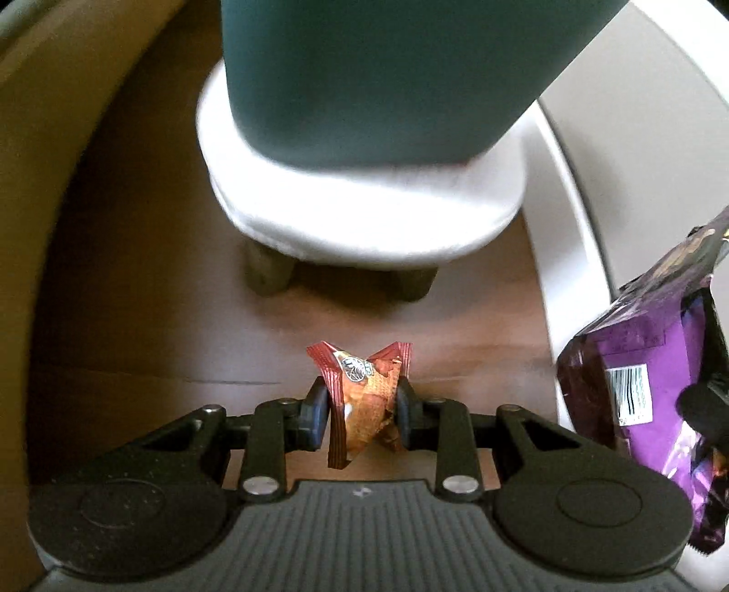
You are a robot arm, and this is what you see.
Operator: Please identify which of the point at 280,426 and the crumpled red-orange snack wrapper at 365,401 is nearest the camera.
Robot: The point at 280,426
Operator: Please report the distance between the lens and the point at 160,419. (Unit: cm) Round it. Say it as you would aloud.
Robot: Twenty-six centimetres
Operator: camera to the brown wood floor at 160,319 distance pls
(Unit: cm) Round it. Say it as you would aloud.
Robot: Twenty-nine centimetres
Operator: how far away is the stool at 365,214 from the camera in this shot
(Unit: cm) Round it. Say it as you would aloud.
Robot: Twenty centimetres
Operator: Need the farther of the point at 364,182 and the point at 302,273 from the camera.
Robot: The point at 302,273
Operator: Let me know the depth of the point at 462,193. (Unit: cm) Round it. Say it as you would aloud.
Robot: Twenty-one centimetres
